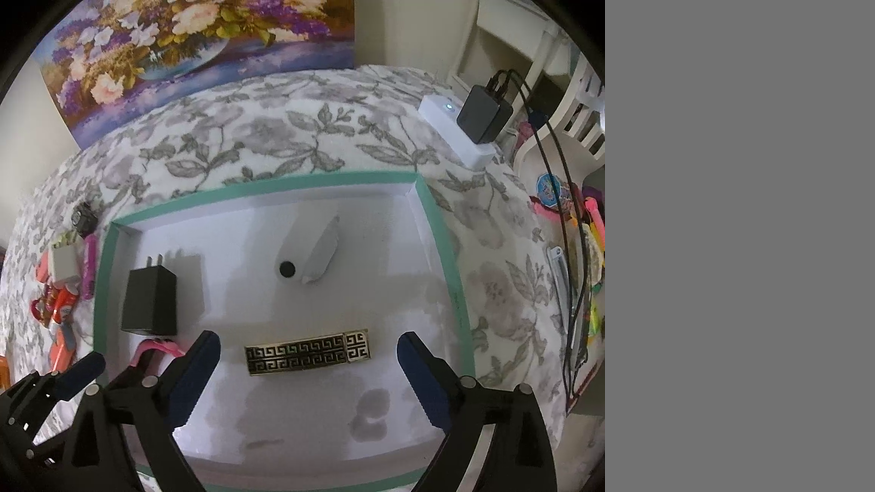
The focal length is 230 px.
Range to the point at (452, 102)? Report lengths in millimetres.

259 millimeters

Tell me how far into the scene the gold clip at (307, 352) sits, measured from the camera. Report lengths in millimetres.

138 millimeters

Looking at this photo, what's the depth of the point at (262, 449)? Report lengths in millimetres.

129 millimeters

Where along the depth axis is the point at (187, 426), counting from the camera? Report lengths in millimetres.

133 millimeters

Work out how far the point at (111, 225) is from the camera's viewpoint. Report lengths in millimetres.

165 millimeters

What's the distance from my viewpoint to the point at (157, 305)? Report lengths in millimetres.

141 millimeters

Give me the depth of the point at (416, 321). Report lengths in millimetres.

155 millimeters

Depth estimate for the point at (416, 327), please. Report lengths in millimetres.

154 millimeters

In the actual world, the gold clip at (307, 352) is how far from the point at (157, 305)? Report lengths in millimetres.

110 millimeters

